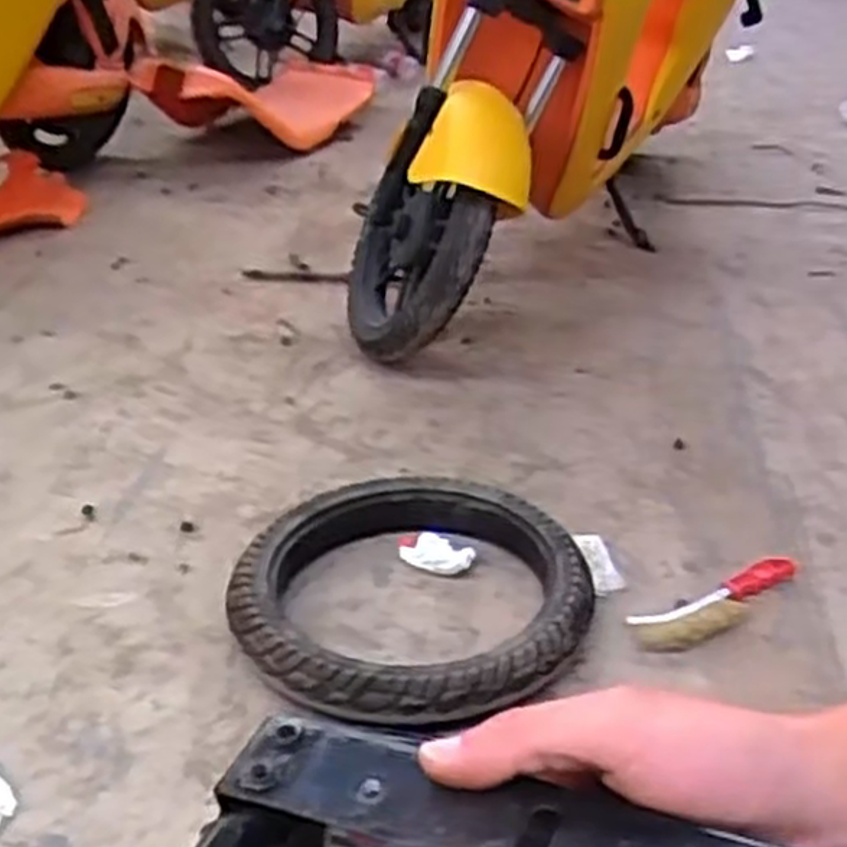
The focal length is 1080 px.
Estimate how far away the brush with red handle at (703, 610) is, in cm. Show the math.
Endpoints: (635, 640), (797, 568)
Actual size: about 18.9 cm
Size in pixels = sqrt((797 - 635)^2 + (640 - 568)^2) = 177 px
Depth = focal length * actual size / size in pixels = 1080 * 18.9 / 177 = 115.3 cm
